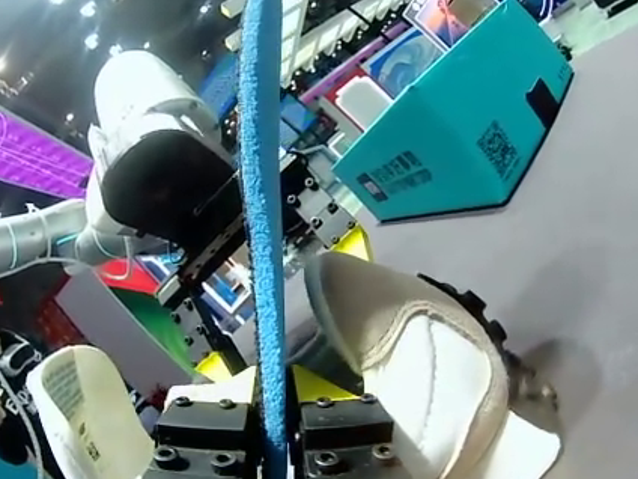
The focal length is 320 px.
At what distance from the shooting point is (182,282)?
195 millimetres

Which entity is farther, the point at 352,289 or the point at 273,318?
the point at 352,289

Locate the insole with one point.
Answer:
(267, 134)

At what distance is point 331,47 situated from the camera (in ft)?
24.911

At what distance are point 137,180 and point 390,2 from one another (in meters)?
9.564

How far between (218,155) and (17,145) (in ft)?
23.104

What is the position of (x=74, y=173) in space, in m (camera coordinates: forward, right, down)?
(5.757, -5.628, -1.635)

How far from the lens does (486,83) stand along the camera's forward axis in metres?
0.267

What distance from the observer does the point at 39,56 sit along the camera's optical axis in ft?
10.510

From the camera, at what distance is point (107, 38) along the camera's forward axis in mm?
4107

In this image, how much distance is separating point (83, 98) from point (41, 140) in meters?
1.241

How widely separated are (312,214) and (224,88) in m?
7.782

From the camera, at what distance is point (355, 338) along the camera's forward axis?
0.325 feet

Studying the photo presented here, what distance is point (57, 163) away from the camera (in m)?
5.145

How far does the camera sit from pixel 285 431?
8.0cm

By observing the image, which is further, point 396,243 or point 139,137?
point 396,243

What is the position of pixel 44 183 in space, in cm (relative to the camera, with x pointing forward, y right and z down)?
(516.8, -611.8, -139.5)

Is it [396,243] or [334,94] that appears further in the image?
[334,94]
